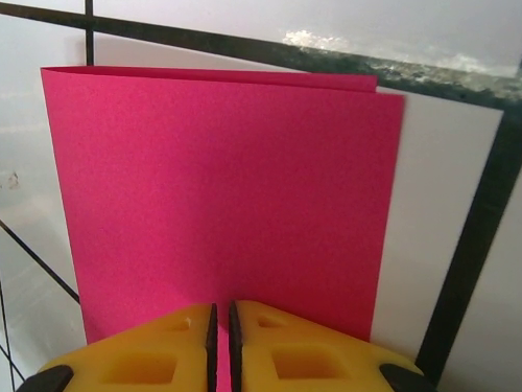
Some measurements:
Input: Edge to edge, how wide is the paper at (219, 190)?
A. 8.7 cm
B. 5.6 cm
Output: B. 5.6 cm
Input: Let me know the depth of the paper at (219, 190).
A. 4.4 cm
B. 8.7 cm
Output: B. 8.7 cm
